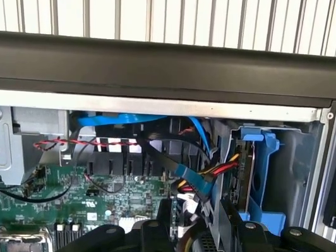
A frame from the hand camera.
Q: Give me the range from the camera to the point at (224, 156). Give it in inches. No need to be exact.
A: 8 in
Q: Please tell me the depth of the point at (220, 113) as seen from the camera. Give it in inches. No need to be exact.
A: 7 in
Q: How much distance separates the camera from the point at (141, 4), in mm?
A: 327 mm
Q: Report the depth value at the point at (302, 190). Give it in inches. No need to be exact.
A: 8 in
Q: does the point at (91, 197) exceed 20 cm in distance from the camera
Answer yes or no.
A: yes
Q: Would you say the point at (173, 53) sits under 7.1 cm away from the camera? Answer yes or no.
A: no
